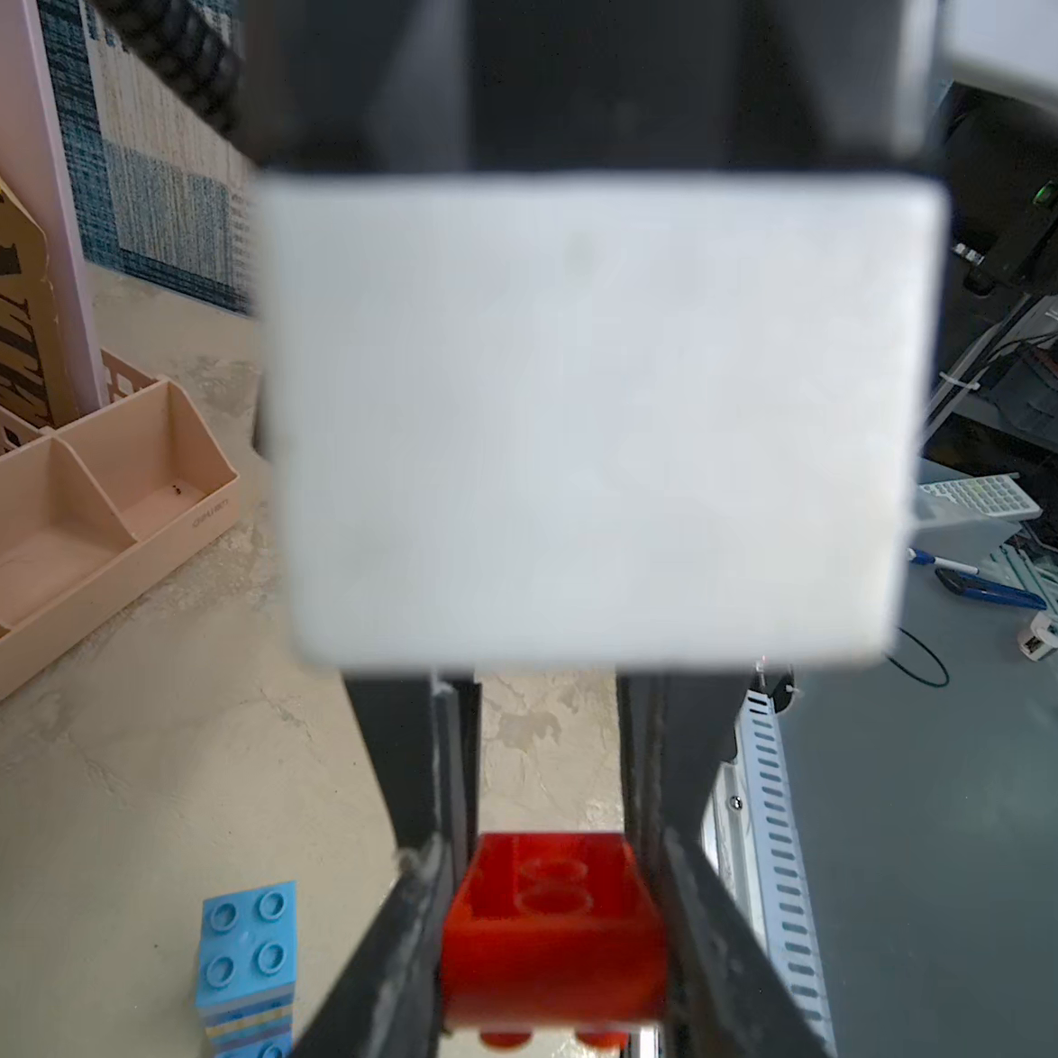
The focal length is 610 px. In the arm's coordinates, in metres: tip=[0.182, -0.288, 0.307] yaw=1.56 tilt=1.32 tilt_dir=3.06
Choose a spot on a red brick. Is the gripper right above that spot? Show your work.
Red brick: pixel (549, 921)
Where the gripper would land: (564, 867)
Offset right in the image ≈ -0.004 m
Offset up in the image ≈ -0.009 m
Image right, in the arm's axes = (cos(yaw), sin(yaw)) = (cos(1.56), sin(1.56)) = (0.011, 1.000)
Image up, in the arm's axes = (-sin(yaw), cos(yaw)) = (-1.000, 0.011)
Move = offset right × image right + offset up × image up = -0.004 × (0.011, 1.000) + (-0.009) × (-1.000, 0.011) = (0.009, -0.004) m
New position = tip + move = (0.182, -0.288) + (0.009, -0.004) = (0.191, -0.292) m
Distance to move = √(0.009² + (-0.004)²) = 0.010 m
Lined up (within 0.02 m)? 0.010 < 0.02, so yes
